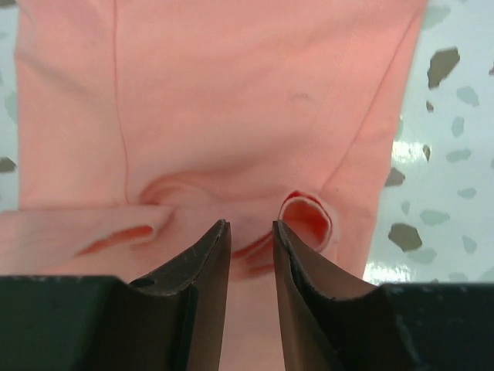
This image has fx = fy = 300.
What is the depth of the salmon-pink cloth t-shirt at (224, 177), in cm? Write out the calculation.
True span ≈ 23.3 cm
Endpoints: (19, 160), (380, 190)
Span in the image = √((380 - 19)² + (190 - 160)²) = 362 px
Depth = focal length · true span / span in the image = 300 · 23.3 / 362 = 19.3 cm
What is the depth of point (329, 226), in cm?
17.8
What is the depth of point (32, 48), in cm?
19.1
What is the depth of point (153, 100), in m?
0.18
